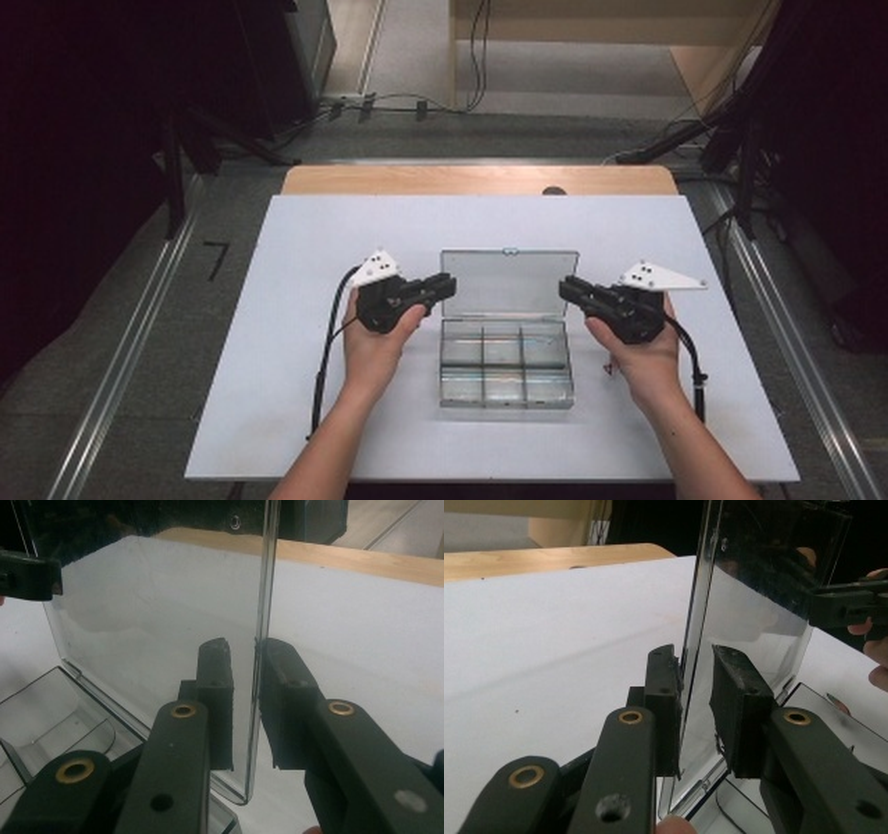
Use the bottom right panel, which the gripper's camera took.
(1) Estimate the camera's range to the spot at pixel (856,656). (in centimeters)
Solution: 46.6 centimeters
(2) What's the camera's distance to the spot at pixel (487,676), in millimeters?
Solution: 211 millimeters
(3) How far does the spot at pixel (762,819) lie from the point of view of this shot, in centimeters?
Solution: 19.1 centimeters
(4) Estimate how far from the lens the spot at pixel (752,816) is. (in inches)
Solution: 7.5 inches
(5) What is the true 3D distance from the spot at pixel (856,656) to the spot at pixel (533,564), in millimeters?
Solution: 493 millimeters
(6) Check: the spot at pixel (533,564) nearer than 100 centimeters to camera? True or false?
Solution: true
